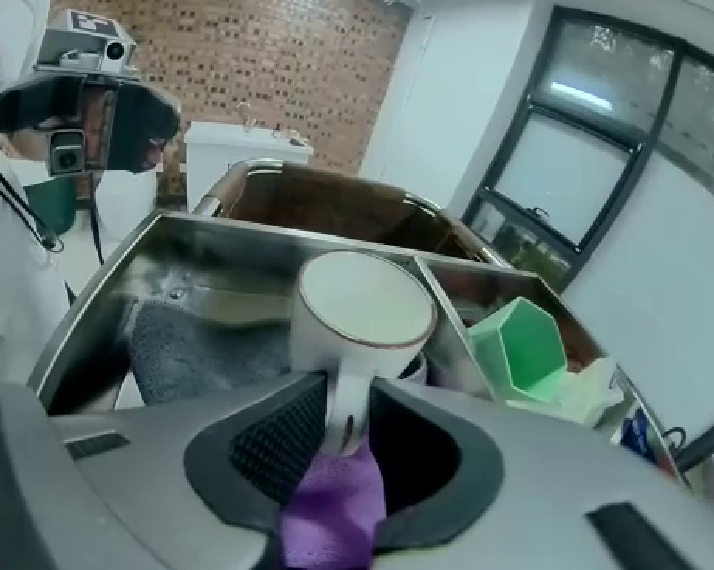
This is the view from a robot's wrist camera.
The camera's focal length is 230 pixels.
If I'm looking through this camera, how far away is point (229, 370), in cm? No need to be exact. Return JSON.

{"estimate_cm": 15}

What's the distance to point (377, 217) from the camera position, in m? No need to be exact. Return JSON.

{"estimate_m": 0.53}

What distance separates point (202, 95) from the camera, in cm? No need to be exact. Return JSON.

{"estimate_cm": 143}

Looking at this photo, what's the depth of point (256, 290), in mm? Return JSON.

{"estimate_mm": 204}

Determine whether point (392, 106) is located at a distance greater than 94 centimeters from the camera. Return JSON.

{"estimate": true}

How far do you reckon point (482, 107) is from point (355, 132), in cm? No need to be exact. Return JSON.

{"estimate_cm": 150}

